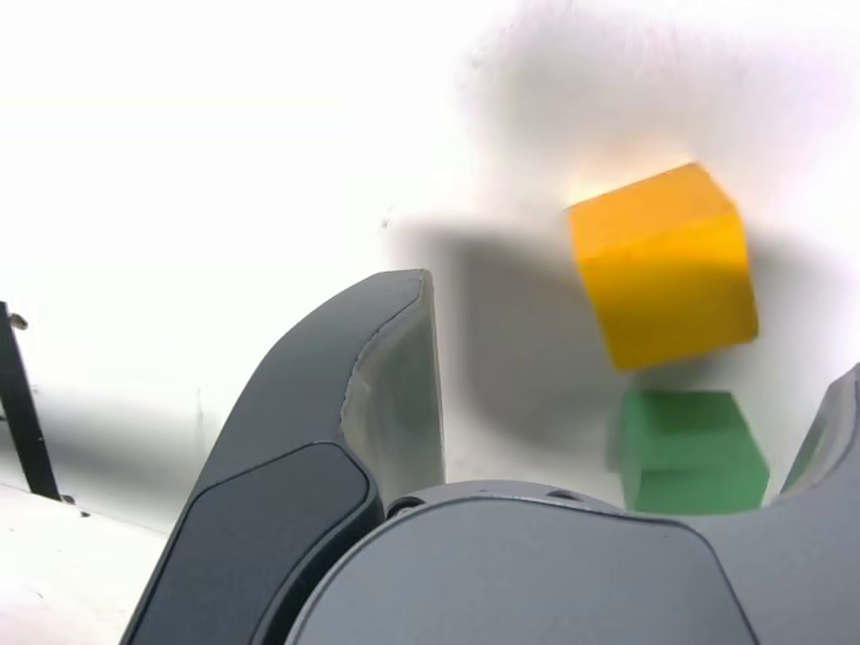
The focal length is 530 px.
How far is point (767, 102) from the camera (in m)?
0.146
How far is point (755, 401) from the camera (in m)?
0.200
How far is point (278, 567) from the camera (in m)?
0.060
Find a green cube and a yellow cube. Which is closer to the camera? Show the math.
Green cube: at (691, 457), depth ≈ 17.6 cm
Yellow cube: at (659, 242), depth ≈ 13.6 cm
Comparison: 13.6 < 17.6
Answer: yellow cube
